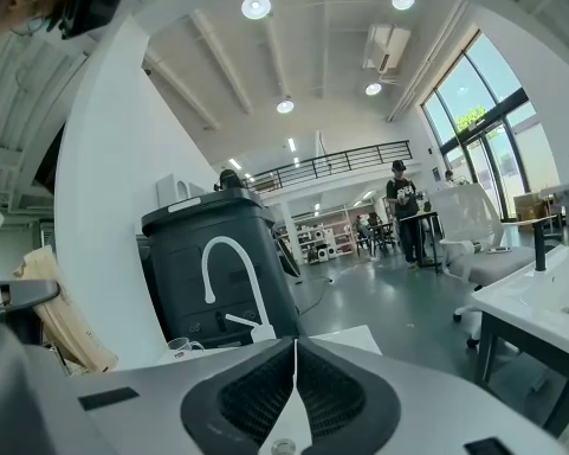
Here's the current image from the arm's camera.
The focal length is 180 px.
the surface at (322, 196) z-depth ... 5.54 m
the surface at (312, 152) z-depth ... 5.65 m
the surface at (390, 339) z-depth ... 0.95 m
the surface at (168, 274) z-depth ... 0.64 m
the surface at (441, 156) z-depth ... 4.08 m
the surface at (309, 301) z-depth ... 2.17 m
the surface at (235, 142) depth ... 5.64 m
